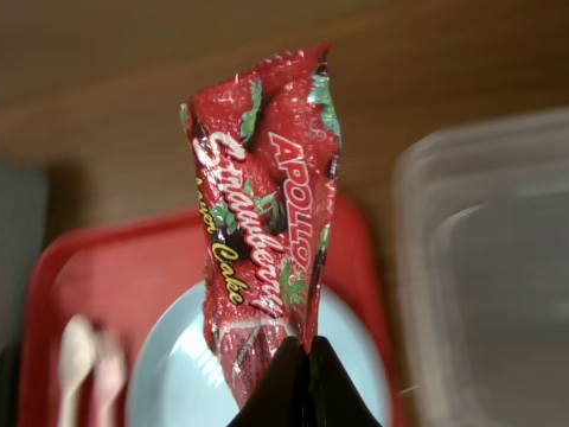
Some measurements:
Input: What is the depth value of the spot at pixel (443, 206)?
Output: 0.261 meters
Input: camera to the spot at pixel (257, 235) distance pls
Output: 0.098 meters
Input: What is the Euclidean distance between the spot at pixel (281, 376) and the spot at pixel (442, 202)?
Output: 0.223 meters
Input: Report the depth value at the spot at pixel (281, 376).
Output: 0.071 meters
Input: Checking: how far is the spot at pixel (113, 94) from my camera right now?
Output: 0.388 meters
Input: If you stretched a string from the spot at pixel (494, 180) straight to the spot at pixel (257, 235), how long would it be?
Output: 0.217 meters
